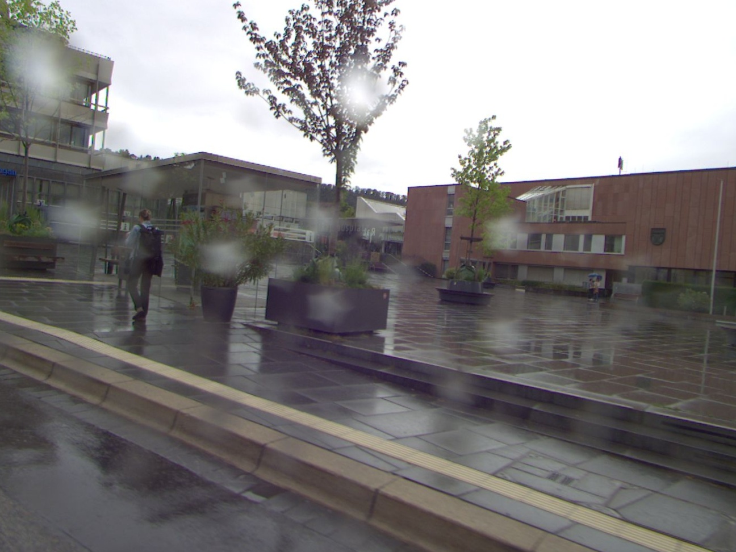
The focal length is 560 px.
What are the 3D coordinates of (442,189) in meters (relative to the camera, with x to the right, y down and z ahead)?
(7.78, -8.73, 59.08)

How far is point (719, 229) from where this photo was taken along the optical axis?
112 ft

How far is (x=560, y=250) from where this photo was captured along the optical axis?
5647cm

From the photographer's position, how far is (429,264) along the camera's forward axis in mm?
58505

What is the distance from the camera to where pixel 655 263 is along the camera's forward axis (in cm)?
4120

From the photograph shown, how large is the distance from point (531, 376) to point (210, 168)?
7602 millimetres

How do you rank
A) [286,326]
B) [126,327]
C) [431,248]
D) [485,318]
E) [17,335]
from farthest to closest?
1. [431,248]
2. [485,318]
3. [286,326]
4. [126,327]
5. [17,335]

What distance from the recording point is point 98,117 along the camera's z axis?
44.6m

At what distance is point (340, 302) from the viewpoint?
8618 millimetres

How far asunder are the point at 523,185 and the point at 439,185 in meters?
17.6

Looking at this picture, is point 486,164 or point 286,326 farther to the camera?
point 486,164

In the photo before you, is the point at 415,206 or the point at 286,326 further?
the point at 415,206

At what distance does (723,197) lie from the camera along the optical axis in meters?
38.3

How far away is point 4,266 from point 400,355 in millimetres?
12375

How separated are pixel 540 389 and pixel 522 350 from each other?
10.1 feet

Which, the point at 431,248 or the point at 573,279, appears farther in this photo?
the point at 431,248

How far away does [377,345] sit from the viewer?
8294mm

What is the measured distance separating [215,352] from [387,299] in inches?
118

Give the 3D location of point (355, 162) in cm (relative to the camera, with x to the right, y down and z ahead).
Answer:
(-22, -187, 952)

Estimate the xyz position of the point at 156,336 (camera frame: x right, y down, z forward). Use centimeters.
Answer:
(-290, 80, 759)

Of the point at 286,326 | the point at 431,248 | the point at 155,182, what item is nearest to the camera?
the point at 286,326

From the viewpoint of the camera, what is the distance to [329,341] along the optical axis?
862cm

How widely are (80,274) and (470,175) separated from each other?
13.6 meters
